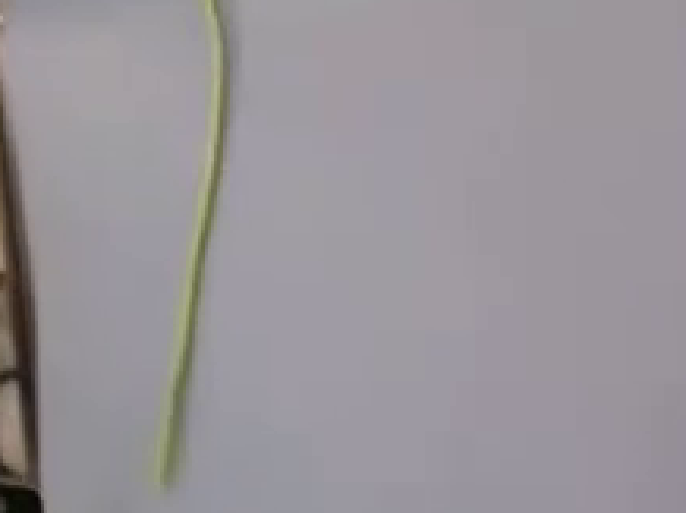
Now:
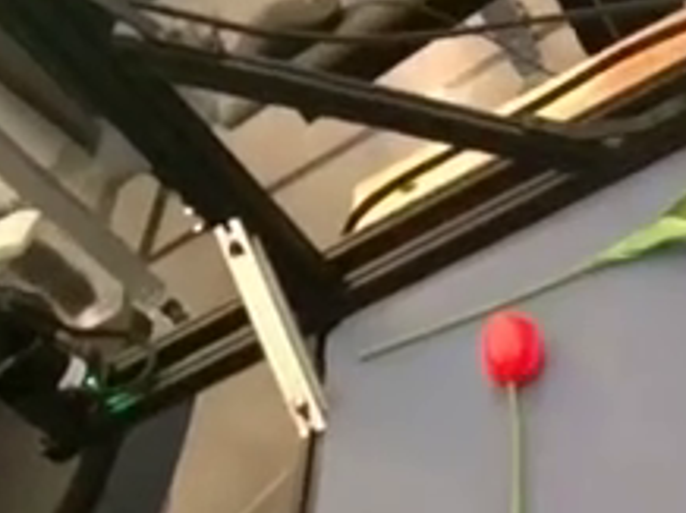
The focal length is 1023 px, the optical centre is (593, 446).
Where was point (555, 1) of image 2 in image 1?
out of view
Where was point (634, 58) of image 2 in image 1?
out of view
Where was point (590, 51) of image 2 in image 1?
out of view
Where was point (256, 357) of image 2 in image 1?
out of view
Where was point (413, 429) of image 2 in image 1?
out of view
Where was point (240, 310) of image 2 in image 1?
out of view
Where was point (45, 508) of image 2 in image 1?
out of view
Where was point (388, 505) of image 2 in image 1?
[85, 83]
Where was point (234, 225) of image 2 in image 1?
out of view
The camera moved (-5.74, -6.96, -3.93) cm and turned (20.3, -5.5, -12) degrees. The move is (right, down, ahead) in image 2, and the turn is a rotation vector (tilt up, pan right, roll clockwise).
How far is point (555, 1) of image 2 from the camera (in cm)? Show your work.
In image 1: out of view, so can't triangulate
Depth ≈ 98.9 cm
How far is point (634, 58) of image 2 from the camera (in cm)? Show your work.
In image 1: out of view, so can't triangulate
Depth ≈ 76.0 cm
